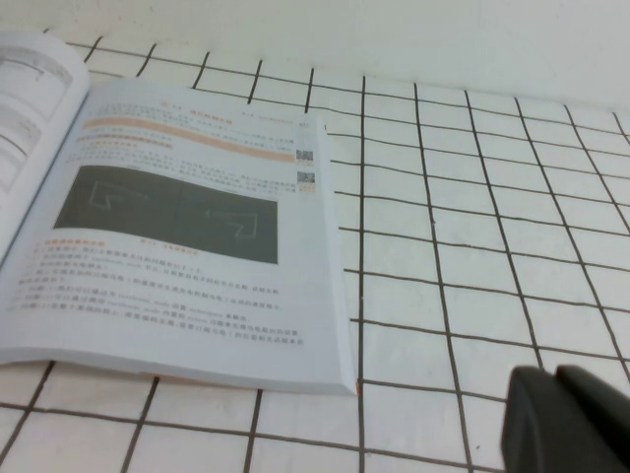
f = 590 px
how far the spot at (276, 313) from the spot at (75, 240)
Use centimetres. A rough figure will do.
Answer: about 12 centimetres
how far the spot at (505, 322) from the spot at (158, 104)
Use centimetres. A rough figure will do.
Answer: about 29 centimetres
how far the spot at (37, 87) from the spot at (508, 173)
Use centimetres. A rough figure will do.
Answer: about 35 centimetres
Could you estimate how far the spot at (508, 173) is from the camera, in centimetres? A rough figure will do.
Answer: about 47 centimetres
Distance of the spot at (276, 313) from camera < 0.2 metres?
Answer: no
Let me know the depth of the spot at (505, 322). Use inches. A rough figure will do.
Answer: about 13 inches
